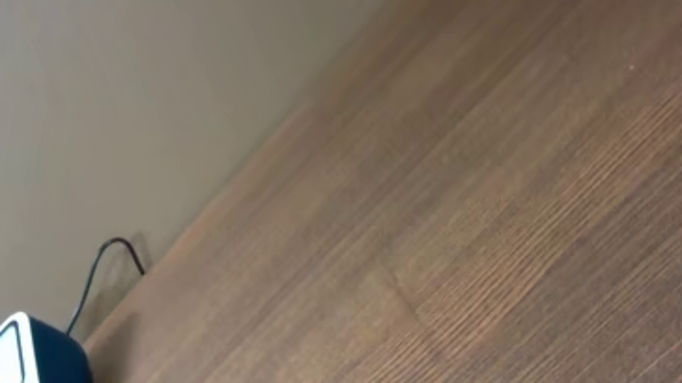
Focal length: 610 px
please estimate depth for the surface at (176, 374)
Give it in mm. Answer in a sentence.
In this image, the depth of the surface at (176, 374) is roughly 452 mm.
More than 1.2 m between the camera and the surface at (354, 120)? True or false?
False.
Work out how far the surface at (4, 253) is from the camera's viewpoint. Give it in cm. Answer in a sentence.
The surface at (4, 253) sits 58.5 cm from the camera.
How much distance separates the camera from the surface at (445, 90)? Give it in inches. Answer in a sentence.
Relative to the camera, the surface at (445, 90) sits at a depth of 17.0 in.
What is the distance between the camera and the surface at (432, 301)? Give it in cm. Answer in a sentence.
The range from the camera to the surface at (432, 301) is 31.4 cm.
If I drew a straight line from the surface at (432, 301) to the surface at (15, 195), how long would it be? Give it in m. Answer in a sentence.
A string stretched from the surface at (432, 301) to the surface at (15, 195) would measure 0.447 m.
